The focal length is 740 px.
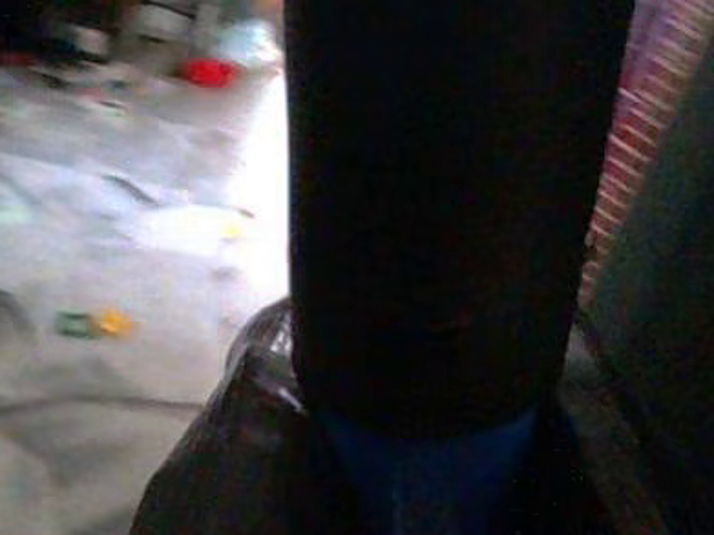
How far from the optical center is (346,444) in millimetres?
64

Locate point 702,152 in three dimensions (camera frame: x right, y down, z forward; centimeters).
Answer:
(37.4, -12.5, 82.2)

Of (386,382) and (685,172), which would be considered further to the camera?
(685,172)

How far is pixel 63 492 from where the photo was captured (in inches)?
42.05

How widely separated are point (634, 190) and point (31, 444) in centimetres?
93.7

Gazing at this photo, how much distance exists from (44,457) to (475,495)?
3.906 feet

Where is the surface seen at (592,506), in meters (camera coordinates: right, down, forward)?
(0.019, 0.020, 0.061)

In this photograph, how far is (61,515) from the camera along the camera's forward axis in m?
1.031

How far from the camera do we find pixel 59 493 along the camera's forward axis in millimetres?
1066

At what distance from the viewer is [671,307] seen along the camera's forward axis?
0.894 meters

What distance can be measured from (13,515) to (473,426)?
111.4cm

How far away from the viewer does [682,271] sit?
87.7cm

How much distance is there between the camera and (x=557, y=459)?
6.6 centimetres

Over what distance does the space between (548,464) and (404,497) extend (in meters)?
0.013

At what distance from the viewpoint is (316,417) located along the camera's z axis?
6.4cm

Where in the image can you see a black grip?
(453, 128)
